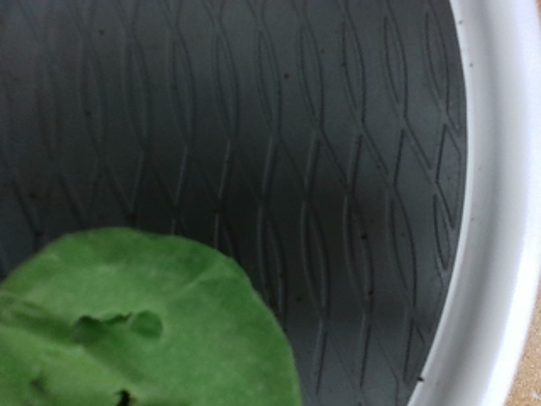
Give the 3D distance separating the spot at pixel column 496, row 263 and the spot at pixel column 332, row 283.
About 3.6 centimetres apart.
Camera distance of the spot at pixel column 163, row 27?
12.0 centimetres, roughly.
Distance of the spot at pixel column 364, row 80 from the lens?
About 12.3 centimetres.
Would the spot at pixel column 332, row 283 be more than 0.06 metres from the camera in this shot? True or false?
True.
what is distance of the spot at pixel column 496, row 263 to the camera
Approximately 11.5 centimetres.
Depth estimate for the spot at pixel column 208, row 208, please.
The camera is 11.9 centimetres from the spot at pixel column 208, row 208.
